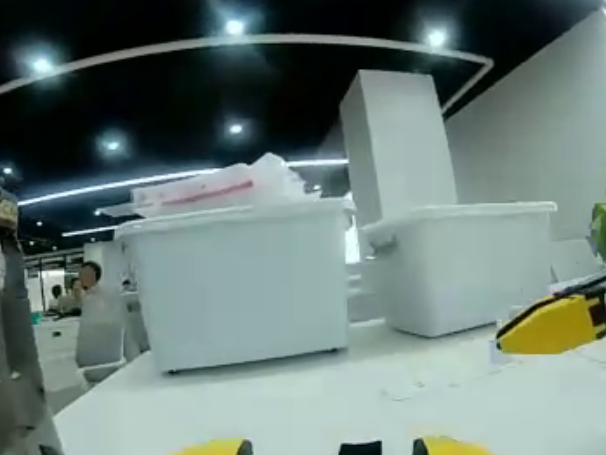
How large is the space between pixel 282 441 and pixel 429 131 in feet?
10.486

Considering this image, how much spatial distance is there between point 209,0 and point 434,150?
226.1cm

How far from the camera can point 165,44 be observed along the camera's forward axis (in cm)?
246.3

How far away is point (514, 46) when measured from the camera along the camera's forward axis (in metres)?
2.751

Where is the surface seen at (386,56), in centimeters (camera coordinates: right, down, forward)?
(77.0, -167.9, 323.1)

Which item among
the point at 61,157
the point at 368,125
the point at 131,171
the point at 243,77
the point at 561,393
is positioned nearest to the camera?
the point at 561,393

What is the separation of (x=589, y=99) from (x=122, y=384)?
3.273 m

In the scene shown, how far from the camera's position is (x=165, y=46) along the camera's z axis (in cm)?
247.0

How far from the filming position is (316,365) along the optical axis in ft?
1.889

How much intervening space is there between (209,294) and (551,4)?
10.710 feet

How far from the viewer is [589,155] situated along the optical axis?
2.207m

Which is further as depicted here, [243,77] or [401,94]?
[243,77]

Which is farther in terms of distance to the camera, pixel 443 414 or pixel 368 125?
pixel 368 125

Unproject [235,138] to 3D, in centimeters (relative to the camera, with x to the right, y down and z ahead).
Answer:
(-88.1, -116.0, 460.4)

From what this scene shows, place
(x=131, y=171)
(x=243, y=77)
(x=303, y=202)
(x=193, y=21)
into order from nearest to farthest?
(x=303, y=202) < (x=193, y=21) < (x=243, y=77) < (x=131, y=171)

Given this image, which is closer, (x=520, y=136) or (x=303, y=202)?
(x=303, y=202)

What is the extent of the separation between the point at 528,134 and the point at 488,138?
0.661 m

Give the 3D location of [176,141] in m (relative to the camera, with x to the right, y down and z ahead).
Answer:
(-1.615, -1.109, 4.398)

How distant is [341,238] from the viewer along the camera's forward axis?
25.71 inches

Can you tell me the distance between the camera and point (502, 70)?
10.340ft

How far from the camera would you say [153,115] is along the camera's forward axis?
12.425 ft

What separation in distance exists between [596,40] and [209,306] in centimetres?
319.6

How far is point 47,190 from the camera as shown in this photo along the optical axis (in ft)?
14.882
